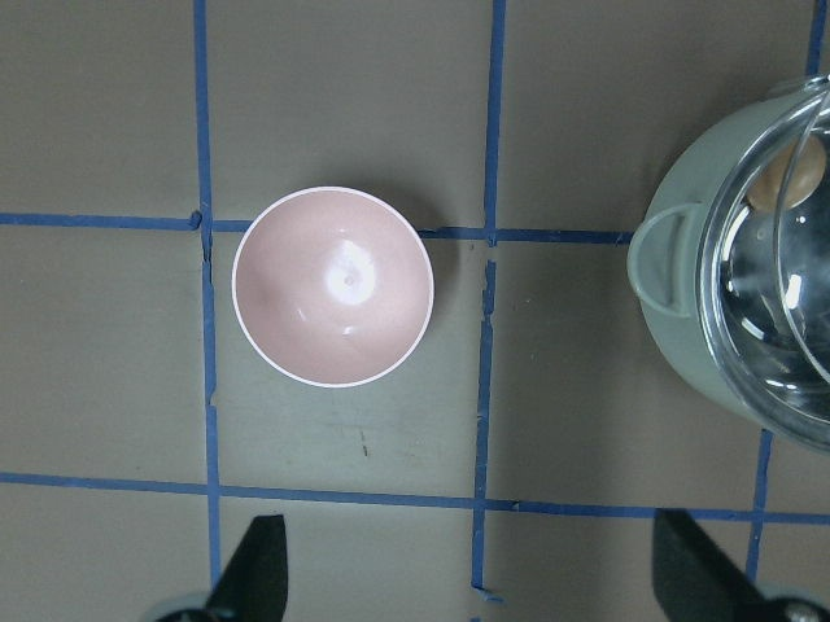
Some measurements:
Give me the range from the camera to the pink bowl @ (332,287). 510 millimeters
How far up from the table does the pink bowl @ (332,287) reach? 75 millimeters
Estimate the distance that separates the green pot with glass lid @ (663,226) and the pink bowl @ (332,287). 263 millimeters
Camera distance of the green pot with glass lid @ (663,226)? 409 millimeters
